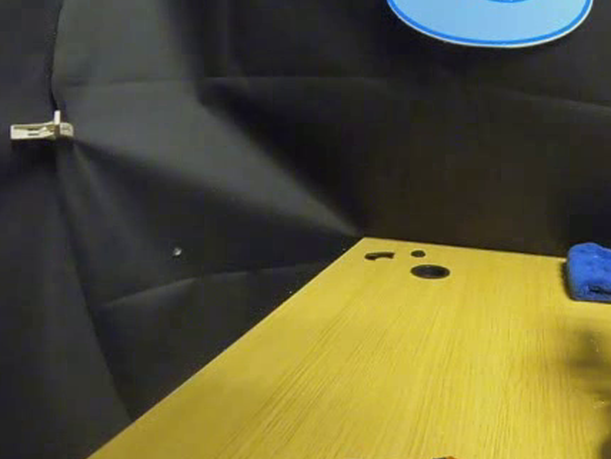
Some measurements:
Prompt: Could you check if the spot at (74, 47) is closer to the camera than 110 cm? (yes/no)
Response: Yes

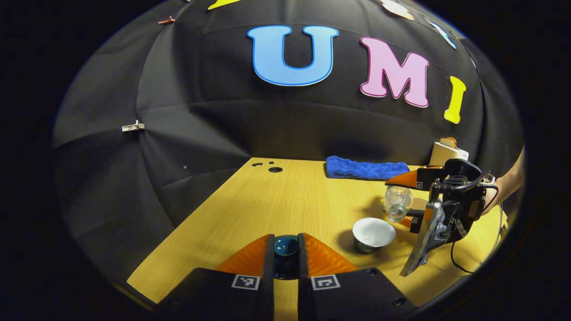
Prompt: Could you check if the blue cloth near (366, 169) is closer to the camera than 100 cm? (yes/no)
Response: Yes

